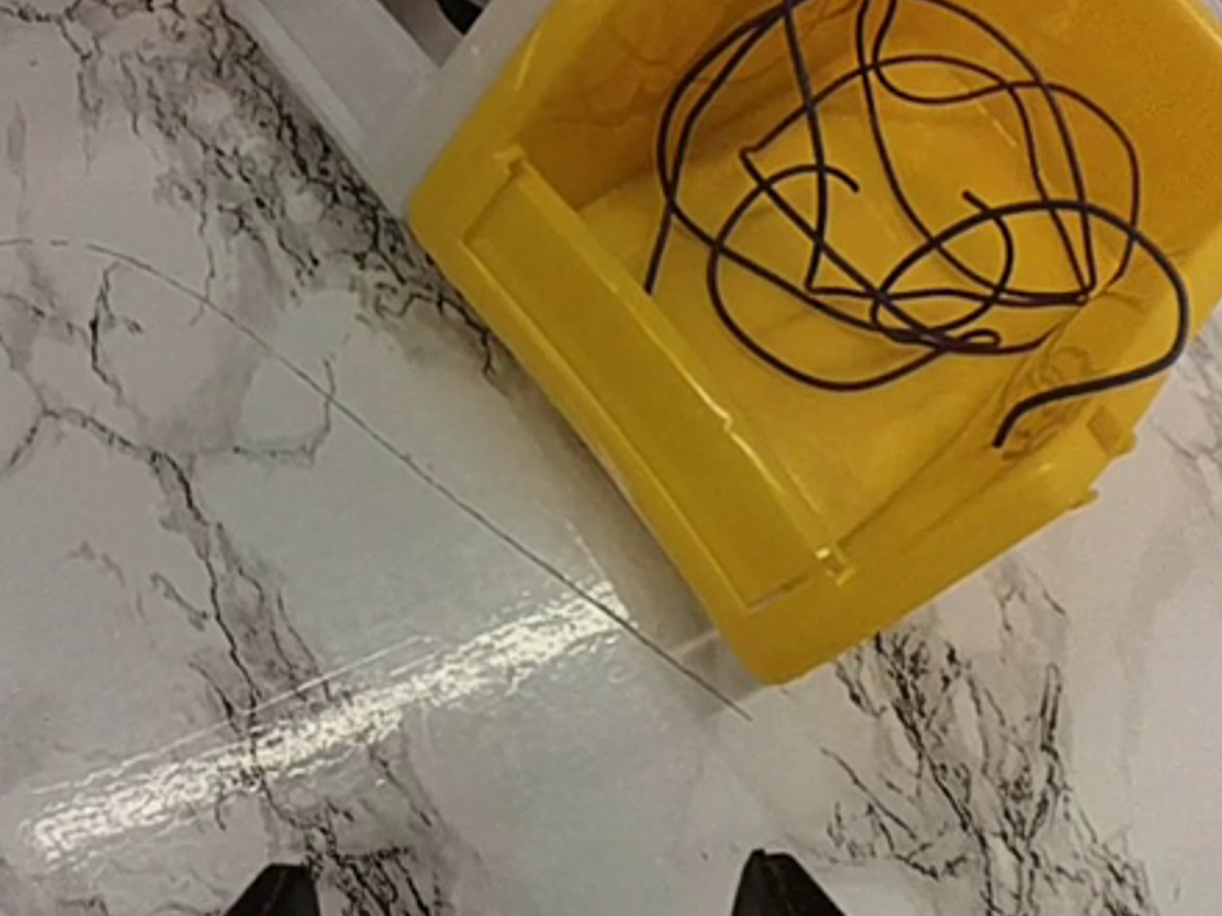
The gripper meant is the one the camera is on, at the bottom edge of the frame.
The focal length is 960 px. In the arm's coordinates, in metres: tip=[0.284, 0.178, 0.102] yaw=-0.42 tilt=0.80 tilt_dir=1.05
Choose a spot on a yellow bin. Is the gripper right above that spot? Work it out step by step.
Yellow bin: at (853, 474)
Going straight down, the gripper lands at: (481, 838)
Gap right in the image ≈ 0.084 m
Gap up in the image ≈ 0.076 m
Image right, in the arm's axes = (cos(yaw), sin(yaw)) = (cos(-0.42), sin(-0.42)) = (0.913, -0.408)
Image up, in the arm's axes = (-sin(yaw), cos(yaw)) = (0.408, 0.913)
Move = gap right * image right + gap up * image up = 0.084 * (0.913, -0.408) + 0.076 * (0.408, 0.913) = (0.108, 0.035) m
Goal = tip + move = (0.284, 0.178) + (0.108, 0.035) = (0.392, 0.213) m
Distance to move = sqrt(0.108^2 + 0.035^2) = 0.114 m
Lined up (within 0.02 m)? 0.114 >= 0.02, so no
